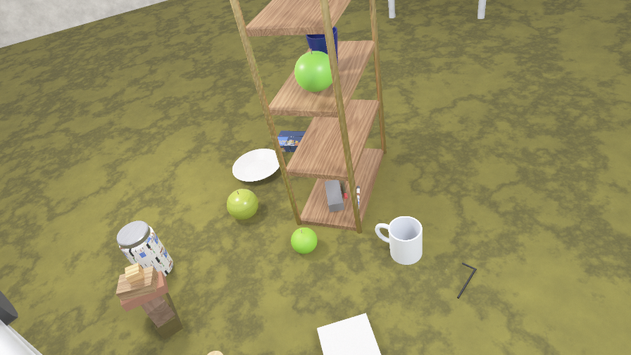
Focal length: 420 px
<question>Compare the depth of the block at (334,196) and the box at (290,140). Which is farther?</question>
<answer>Between the block at (334,196) and the box at (290,140), the object deeper in the scene is the box.</answer>
<question>In the actual world, the plate at (255,165) is how far from the box at (290,140)?</question>
<answer>The Euclidean distance from the plate at (255,165) to the box at (290,140) measures 12.8 cm.</answer>
<question>How far into the scene is the plate at (255,165), counting from the camera?</question>
<answer>The distance between the lens and the plate at (255,165) is 123.3 cm.</answer>
